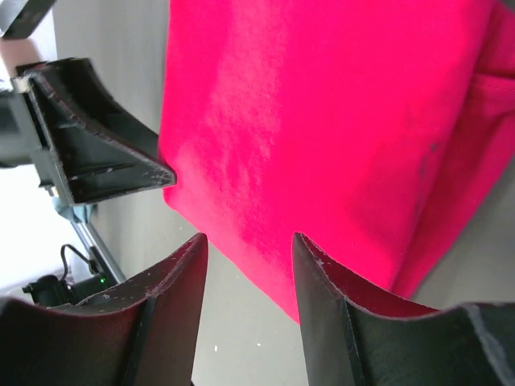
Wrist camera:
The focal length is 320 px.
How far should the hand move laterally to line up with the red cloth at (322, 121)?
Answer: Right 3.9cm
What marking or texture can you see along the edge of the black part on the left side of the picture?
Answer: A row of ridges, like teeth
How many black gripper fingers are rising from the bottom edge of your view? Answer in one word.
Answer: Two
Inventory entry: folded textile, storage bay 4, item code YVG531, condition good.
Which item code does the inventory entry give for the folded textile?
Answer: YVG531
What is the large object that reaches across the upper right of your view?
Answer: It is a bright pinkish-red piece of cloth.
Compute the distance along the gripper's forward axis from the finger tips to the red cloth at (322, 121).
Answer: 6.0cm
